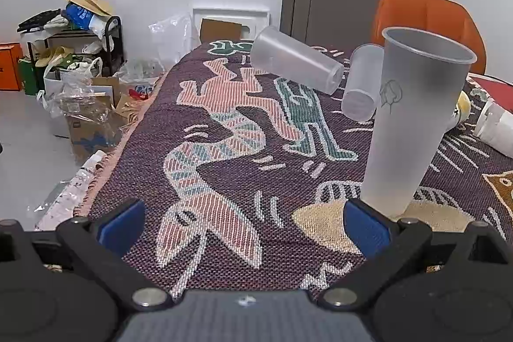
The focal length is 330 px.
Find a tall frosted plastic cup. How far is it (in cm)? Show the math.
Location: (279, 54)
Edges: (253, 43), (342, 75)
Span in the image = sqrt((342 - 253)^2 + (75 - 43)^2) = 95 px
Real span ≈ 15.7 cm
Distance from the camera = focal length * real span / span in the image = 330 * 15.7 / 95 = 54.5 cm
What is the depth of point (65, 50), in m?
1.749
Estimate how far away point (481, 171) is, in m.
0.366
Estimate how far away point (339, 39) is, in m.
1.867
